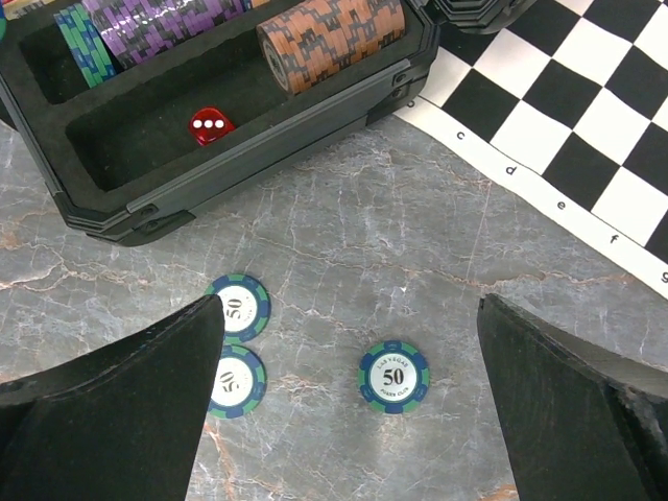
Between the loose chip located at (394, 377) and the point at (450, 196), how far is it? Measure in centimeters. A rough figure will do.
roughly 11 cm
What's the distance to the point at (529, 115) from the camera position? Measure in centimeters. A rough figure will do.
About 28 cm from the camera.
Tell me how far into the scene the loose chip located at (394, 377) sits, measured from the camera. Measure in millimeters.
251 mm, roughly.
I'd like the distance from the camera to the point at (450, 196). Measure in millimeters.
271 mm.
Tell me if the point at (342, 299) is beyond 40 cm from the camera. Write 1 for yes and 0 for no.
0
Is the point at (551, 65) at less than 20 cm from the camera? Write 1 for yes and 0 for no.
0
